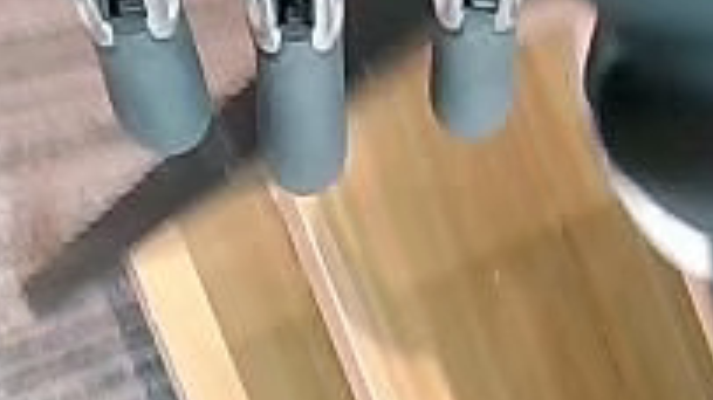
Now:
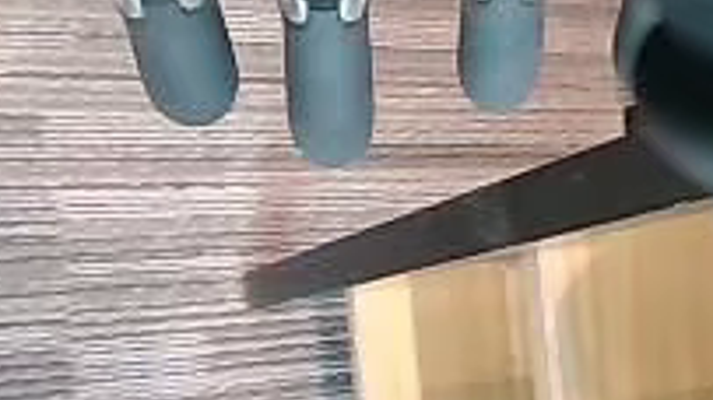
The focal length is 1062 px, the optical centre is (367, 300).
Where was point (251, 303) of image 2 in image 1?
[36, 313]
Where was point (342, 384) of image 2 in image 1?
[155, 366]
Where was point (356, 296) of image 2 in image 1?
[140, 276]
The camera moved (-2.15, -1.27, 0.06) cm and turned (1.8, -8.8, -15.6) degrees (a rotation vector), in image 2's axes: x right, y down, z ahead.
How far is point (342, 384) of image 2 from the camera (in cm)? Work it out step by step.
Same point in image 1: (155, 366)
Lens distortion: small
Corrected for the turn = (155, 366) rotated by (-1.8, 8.8, 15.6) degrees = (305, 361)
Disparity in x = 305 - 342 = -37 px
Pixels from centre = 305 - 367 = -62 px
Depth = (focal length * move right - pixels from centre * move ahead) / disparity = (1062 * (-2.15) - (-62) * 0.06) / (-37) = (-2283.3 - (-3.72)) / (-37) = -2279.58 / (-37) = 61.6 cm
